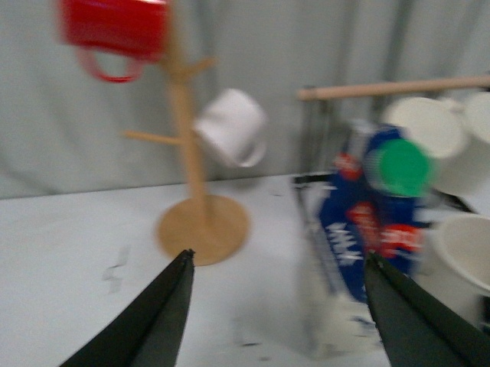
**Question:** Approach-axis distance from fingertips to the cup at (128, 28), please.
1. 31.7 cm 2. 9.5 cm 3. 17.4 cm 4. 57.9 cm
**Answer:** 3

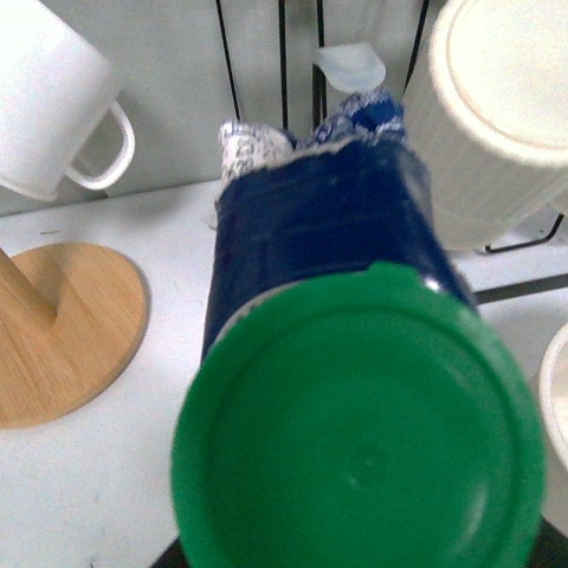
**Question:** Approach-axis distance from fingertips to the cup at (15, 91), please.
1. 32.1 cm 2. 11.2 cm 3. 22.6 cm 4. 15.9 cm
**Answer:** 2

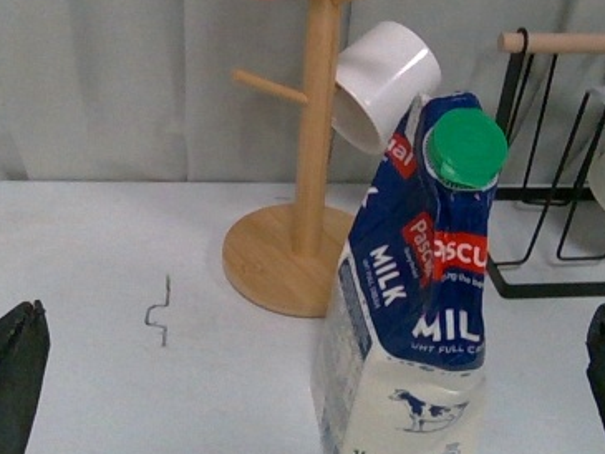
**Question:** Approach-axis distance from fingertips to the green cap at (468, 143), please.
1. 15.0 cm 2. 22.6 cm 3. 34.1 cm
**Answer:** 1

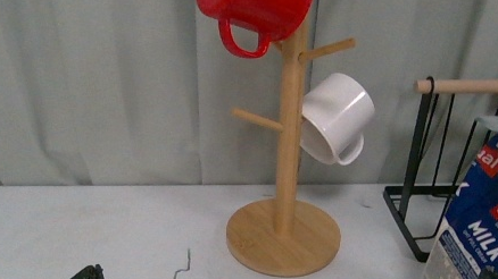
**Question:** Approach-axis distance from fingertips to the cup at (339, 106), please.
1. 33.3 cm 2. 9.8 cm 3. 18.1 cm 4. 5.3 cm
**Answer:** 1

